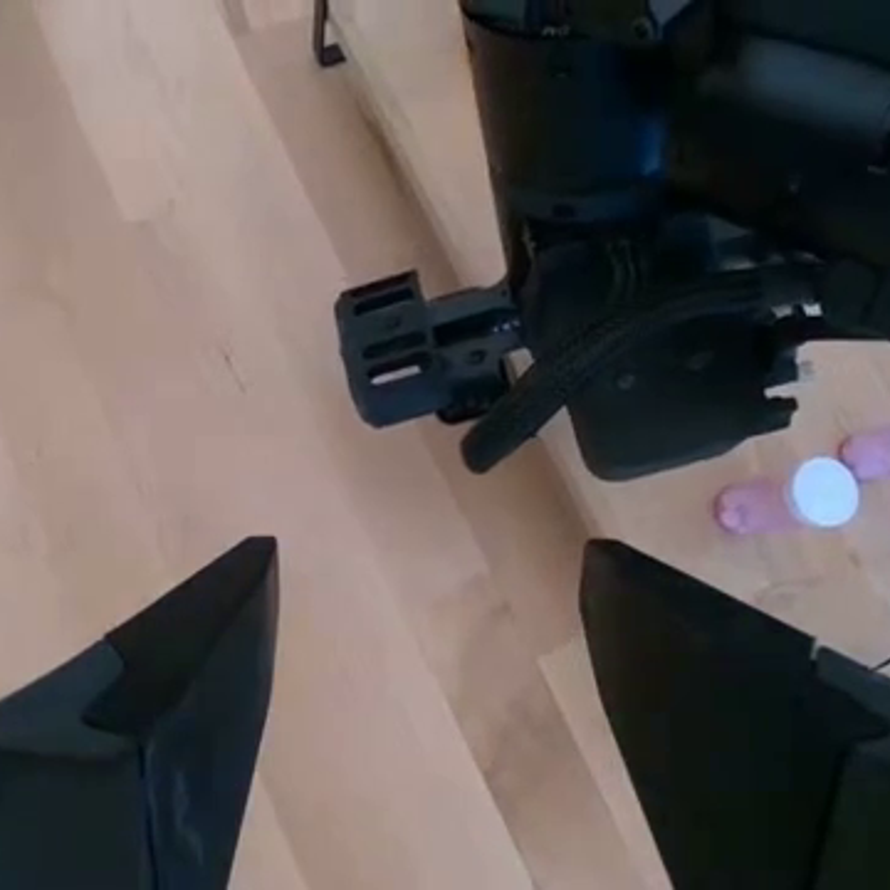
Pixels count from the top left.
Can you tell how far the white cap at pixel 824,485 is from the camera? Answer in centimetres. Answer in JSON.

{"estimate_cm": 30.1}

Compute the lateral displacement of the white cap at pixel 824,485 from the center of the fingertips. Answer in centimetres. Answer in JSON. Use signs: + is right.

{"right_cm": 16.7}

